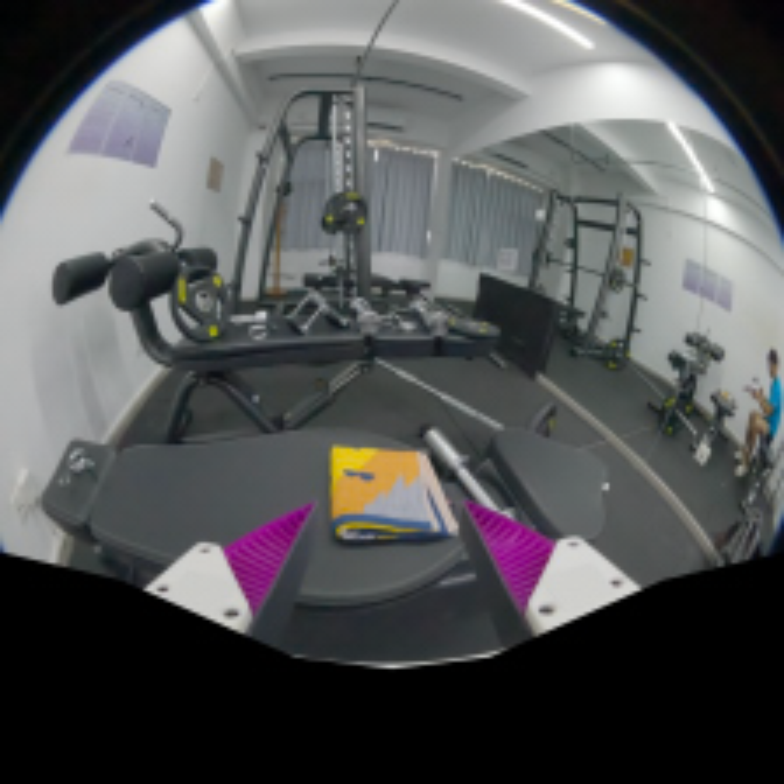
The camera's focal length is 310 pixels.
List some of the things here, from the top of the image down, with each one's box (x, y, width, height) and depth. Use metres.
- gray curtain: [284, 144, 150, 115], 4.057 m
- gray curtain: [448, 164, 94, 109], 4.640 m
- black weight bench: [52, 242, 442, 202], 0.538 m
- black weight plate: [172, 266, 56, 77], 0.787 m
- black flat screen: [472, 273, 88, 105], 2.517 m
- black weight bench: [42, 427, 424, 182], 0.355 m
- folded colorful towel: [332, 448, 126, 94], 0.474 m

